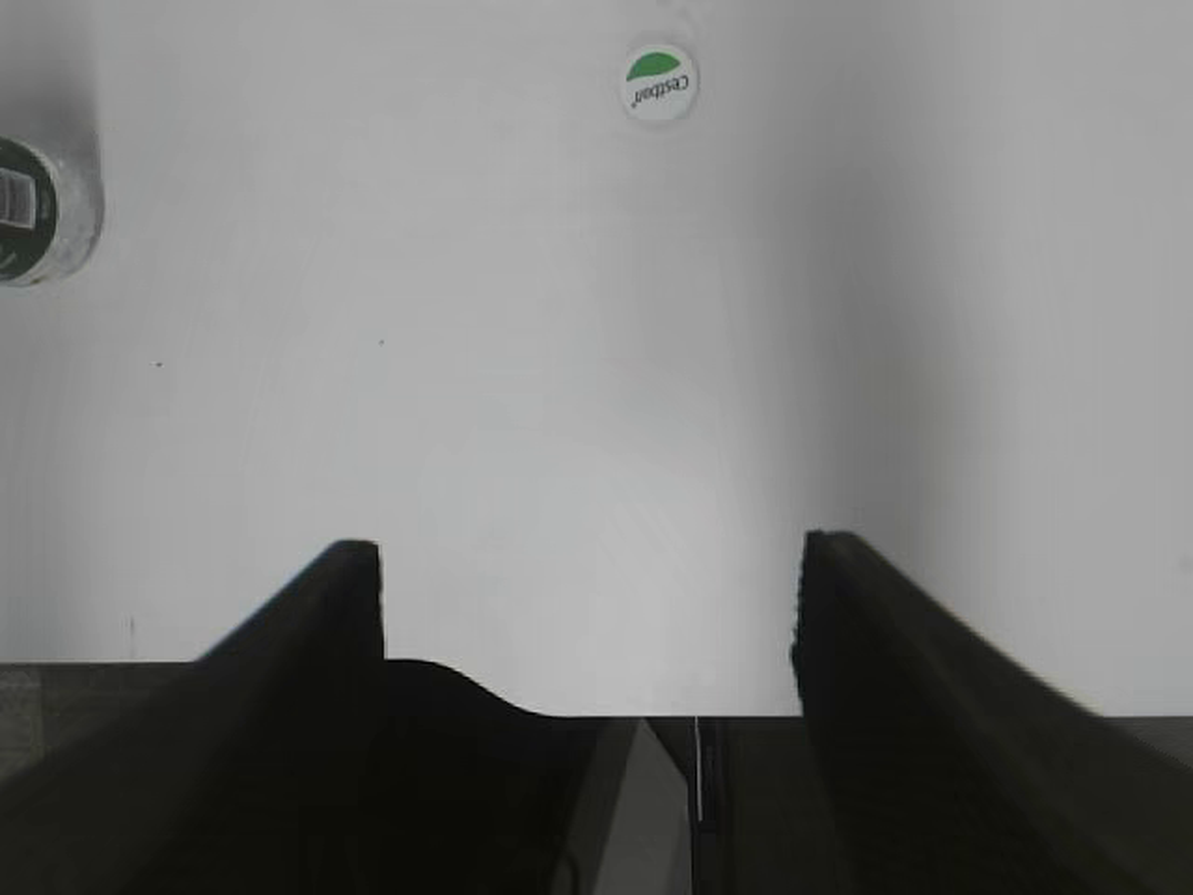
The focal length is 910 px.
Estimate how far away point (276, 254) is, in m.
0.385
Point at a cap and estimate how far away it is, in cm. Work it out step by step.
Position in the image: (660, 84)
Edges: (623, 83), (698, 83)
Span in pixels = 698 - 623 = 75 px
Physical span: about 2.9 cm
Distance = focal length * physical span / span in pixels = 910 * 2.9 / 75 = 35.2 cm
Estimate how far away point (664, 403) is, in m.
0.366
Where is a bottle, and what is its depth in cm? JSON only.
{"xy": [43, 207], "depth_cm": 35.7}
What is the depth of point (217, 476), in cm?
39.4
